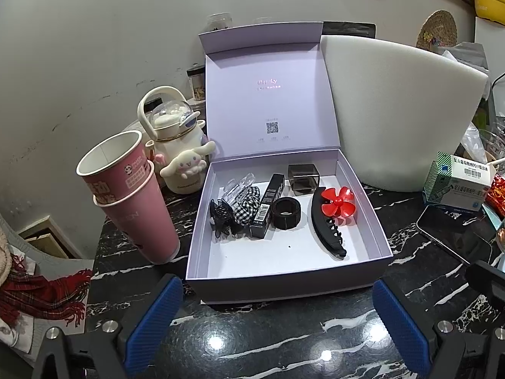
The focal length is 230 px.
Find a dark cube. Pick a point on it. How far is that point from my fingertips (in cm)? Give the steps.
Where the fingertips would meet: at (275, 270), depth ≈ 13.1 cm
Dark cube: at (303, 178), depth ≈ 36.8 cm
Forward = object depth - fingertip depth = 36.8 - 13.1 = 23.7 cm
Right of the fingertips ≈ 4.5 cm
Down from the fingertips ≈ -8.3 cm
Total distance = √(forward² + right² + down²) = √(23.7² + 4.5² + (-8.3)²) = 25.5 cm
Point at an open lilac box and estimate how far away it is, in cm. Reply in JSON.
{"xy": [216, 287], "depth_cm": 23.2}
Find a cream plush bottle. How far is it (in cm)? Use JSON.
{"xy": [179, 142], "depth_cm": 33.5}
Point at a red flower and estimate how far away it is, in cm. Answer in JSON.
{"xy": [338, 203], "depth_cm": 32.4}
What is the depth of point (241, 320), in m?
0.245
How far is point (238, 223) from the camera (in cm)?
31.2
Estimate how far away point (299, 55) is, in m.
0.368
